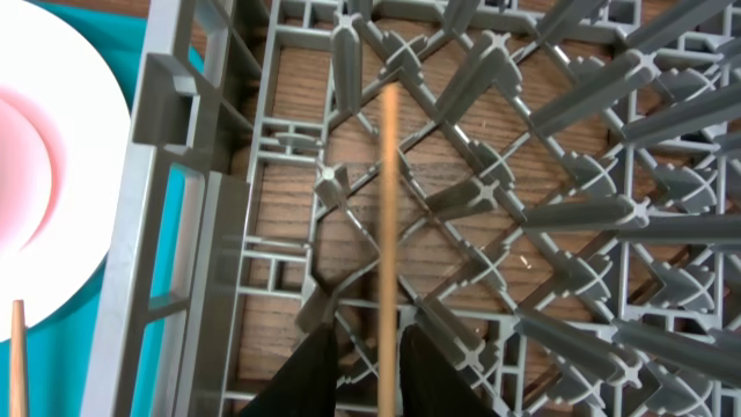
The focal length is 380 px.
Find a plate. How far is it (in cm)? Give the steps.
Pixel: (60, 88)
Edge pixels: (64, 23), (64, 302)
Size in the image = 302 - 23 = 279 px
Physical size ~ 14.6 cm
Depth = focal length * physical size / size in the image = 380 * 14.6 / 279 = 19.9 cm
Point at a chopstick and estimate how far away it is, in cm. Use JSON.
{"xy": [19, 372], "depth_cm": 17.3}
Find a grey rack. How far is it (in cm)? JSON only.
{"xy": [623, 363], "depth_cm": 11.9}
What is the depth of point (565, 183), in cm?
21.0
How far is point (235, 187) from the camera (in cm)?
17.5
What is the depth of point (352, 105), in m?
0.19
